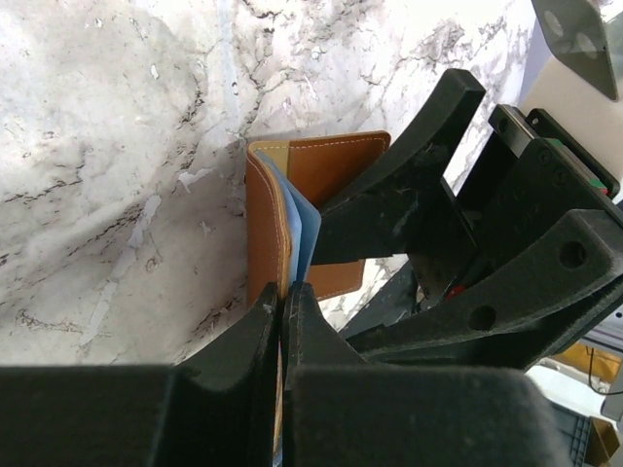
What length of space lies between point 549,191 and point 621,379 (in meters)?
0.87

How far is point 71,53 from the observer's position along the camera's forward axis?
0.416ft

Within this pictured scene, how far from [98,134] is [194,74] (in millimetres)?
45

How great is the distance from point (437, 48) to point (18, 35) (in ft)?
1.02

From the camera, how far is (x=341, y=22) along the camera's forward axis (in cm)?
23.2

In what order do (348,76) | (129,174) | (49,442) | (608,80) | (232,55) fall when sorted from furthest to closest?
(348,76)
(232,55)
(129,174)
(608,80)
(49,442)

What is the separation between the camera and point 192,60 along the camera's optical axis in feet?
0.53

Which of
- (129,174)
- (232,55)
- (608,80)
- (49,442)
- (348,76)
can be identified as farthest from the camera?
(348,76)

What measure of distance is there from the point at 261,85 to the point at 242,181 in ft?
0.15

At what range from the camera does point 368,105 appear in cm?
28.2

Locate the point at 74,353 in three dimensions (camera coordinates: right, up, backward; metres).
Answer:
(-0.089, -0.045, -0.155)

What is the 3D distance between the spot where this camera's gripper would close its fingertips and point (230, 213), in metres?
0.07

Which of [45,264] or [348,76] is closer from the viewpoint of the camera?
[45,264]

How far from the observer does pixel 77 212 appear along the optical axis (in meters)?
0.14

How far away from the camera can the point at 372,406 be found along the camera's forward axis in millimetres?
32

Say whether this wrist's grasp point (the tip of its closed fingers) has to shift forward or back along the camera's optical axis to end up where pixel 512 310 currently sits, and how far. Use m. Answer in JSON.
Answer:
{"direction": "back", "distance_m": 0.020}

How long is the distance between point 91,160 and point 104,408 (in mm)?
130

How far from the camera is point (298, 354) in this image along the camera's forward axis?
82 millimetres

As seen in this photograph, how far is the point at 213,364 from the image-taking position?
0.251 feet

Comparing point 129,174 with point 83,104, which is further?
point 129,174

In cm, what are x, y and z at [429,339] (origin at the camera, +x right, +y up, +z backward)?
(4.0, -3.6, -14.2)

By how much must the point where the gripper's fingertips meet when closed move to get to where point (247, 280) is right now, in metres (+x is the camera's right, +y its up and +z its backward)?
(-0.025, -0.005, -0.075)

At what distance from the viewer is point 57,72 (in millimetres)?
125

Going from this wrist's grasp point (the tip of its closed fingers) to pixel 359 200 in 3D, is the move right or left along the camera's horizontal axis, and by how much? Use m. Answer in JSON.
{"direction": "right", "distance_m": 0.031}

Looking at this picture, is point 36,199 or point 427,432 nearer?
point 427,432

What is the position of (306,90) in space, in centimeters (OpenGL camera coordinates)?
(-0.3, 7.5, -22.3)

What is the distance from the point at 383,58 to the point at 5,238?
0.780ft
